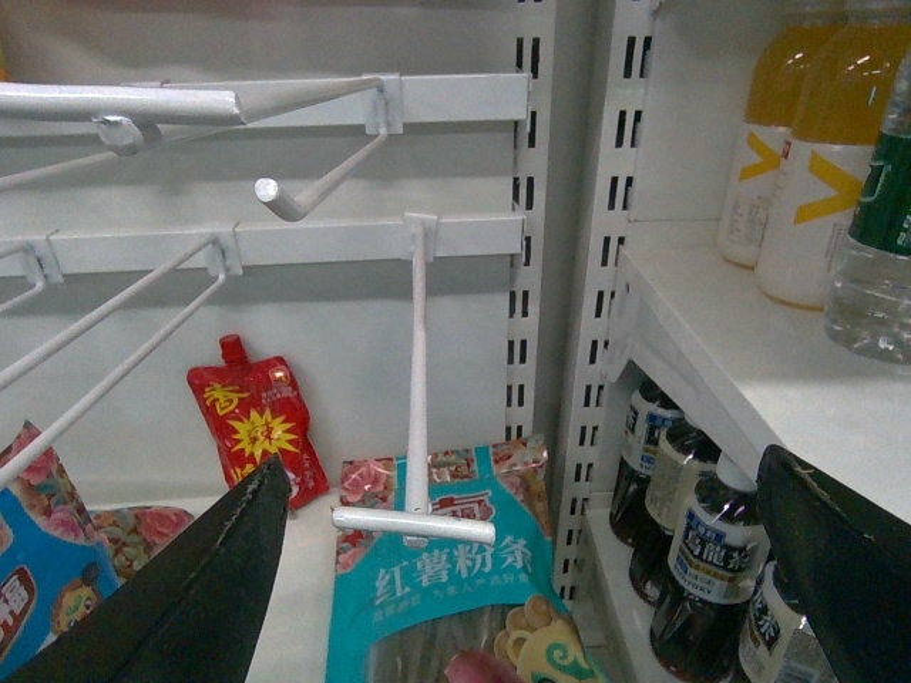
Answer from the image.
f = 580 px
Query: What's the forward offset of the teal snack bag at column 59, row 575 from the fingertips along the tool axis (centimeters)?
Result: 14.1 centimeters or so.
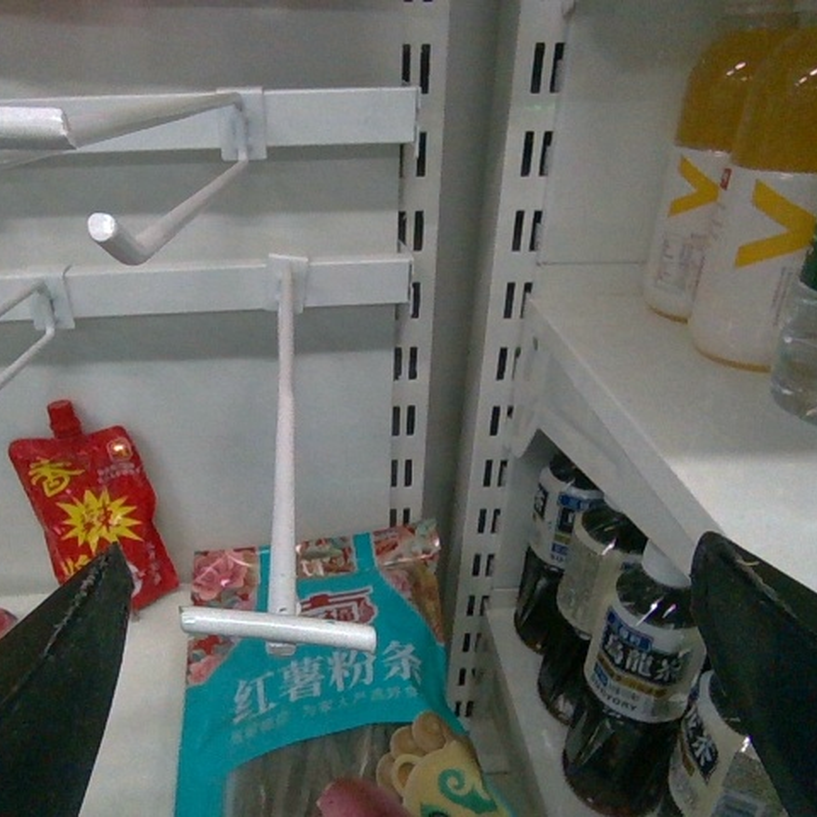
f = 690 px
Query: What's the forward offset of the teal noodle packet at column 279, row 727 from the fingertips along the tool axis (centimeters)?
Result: 18.9 centimeters or so.
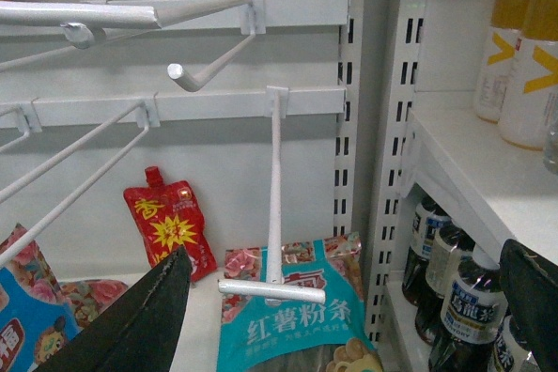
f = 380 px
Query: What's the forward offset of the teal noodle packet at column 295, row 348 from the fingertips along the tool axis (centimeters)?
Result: 18.2 centimeters or so.
